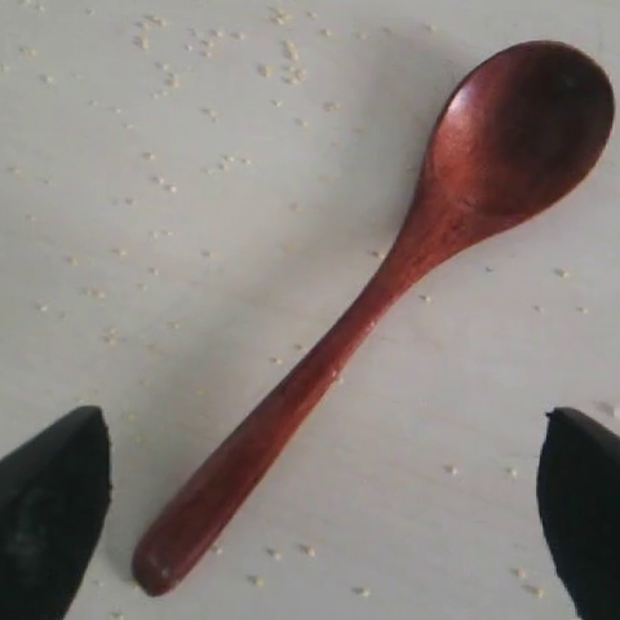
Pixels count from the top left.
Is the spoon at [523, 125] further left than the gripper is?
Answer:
no
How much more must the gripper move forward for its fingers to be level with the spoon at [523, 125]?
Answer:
For the fingertips to be even with the spoon at [523, 125], the arm must advance 7 cm.
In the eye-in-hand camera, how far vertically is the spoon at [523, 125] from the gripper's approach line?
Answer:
Seen from the wrist camera, the spoon at [523, 125] sits off the gripper axis vertically, at 5 cm up.
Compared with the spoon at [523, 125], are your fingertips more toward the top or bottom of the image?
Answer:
The fingertips are nearer the bottom of the image than the spoon at [523, 125].
